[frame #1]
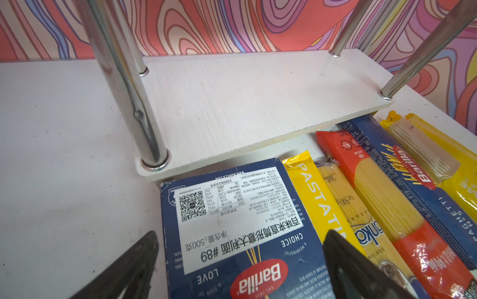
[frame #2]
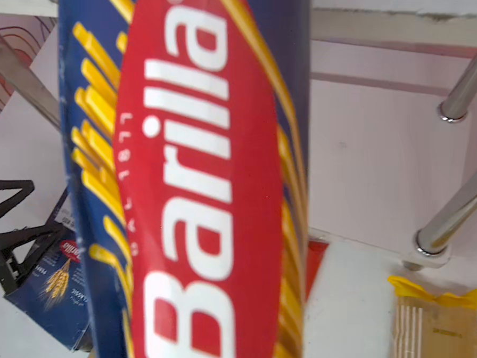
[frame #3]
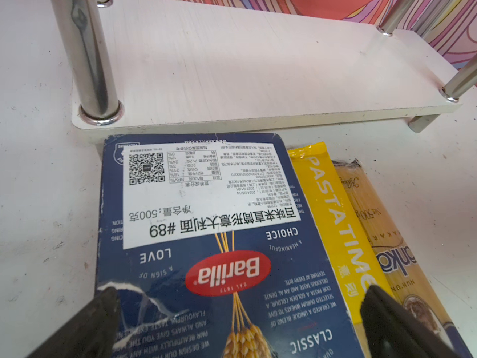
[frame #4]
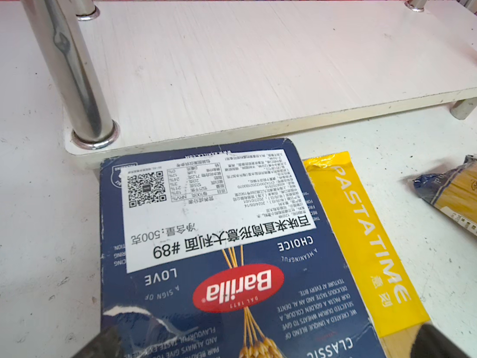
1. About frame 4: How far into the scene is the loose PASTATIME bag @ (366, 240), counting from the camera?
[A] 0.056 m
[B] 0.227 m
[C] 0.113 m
B
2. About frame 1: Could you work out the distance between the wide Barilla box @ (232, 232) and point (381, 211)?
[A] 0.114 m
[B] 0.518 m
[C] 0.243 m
C
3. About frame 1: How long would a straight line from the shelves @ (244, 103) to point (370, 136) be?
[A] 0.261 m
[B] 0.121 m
A
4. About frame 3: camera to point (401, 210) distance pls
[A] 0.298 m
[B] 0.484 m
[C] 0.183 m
A
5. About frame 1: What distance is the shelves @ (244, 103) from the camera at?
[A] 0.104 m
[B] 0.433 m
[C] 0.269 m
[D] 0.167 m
C
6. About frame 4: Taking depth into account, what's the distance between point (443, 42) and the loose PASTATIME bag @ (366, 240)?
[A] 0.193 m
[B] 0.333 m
B
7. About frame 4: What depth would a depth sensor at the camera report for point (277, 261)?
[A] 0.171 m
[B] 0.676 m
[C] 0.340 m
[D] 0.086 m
A
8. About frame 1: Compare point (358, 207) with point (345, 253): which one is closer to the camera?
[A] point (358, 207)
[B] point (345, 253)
B
